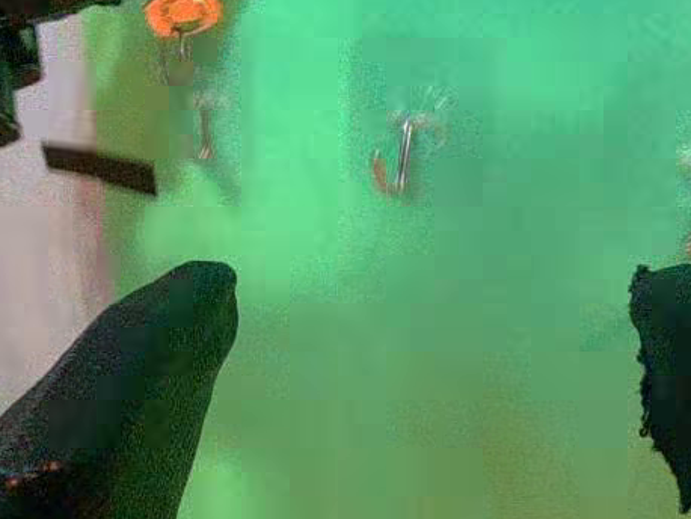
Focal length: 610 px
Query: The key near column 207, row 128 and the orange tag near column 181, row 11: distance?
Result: 0.053 m
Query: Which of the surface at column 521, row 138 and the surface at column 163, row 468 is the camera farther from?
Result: the surface at column 521, row 138
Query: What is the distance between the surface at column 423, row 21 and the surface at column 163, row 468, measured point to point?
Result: 0.150 m
